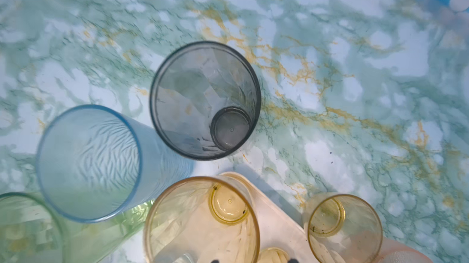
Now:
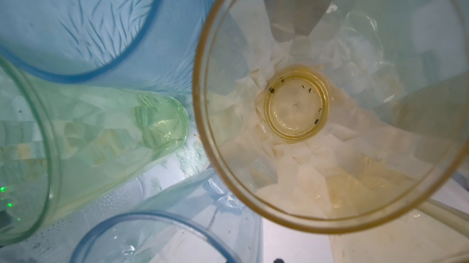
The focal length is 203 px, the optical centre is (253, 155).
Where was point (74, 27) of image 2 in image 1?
[87, 171]
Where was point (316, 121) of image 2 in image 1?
[243, 212]
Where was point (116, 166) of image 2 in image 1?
[97, 253]
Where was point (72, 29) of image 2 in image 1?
[86, 172]
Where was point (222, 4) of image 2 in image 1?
[159, 200]
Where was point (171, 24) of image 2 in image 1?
[140, 195]
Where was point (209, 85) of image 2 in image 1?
[152, 229]
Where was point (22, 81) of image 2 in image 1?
[60, 220]
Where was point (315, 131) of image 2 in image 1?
[243, 218]
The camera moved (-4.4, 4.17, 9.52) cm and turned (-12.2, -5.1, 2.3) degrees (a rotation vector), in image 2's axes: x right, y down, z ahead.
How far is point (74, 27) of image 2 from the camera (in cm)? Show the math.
In image 1: (87, 171)
Lens distortion: small, but non-square pixels can throw off triangulation
Depth: about 10.7 cm
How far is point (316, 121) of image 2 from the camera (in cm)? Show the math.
In image 1: (243, 212)
Lens distortion: small
Without the rotation = (243, 212) rotated by (12.2, 5.1, -2.3) degrees = (263, 167)
Shift in x = 263 - 316 = -53 px
Pixels from centre = 263 - 253 = 10 px
Depth = (focal length * move right - pixels from centre * move ahead) / shift = (203 * (-4.4) - 10 * 9.52) / (-53) = (-893.2 - 95.2) / (-53) = -988.4 / (-53) = 18.6 cm
